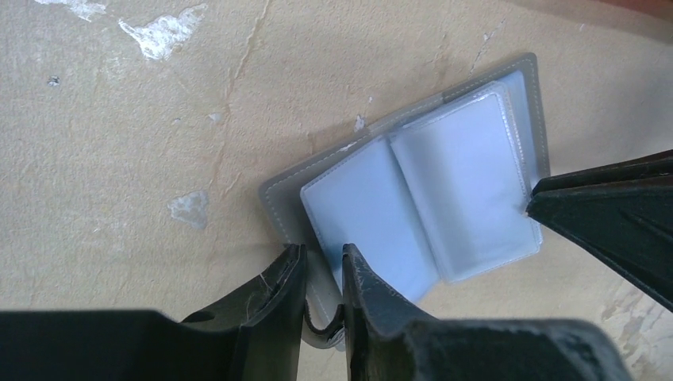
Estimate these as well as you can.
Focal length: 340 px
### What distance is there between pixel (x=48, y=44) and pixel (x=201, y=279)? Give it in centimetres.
10.8 cm

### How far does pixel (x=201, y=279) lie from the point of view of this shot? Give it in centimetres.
It's roughly 16.0 cm from the lens.

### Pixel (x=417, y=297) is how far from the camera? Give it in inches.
It's roughly 7.6 in from the lens.

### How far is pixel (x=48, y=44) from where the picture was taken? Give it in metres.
Around 0.117 m.

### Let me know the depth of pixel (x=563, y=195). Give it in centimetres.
Somewhere near 15.0 cm.

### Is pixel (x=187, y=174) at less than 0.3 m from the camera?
yep

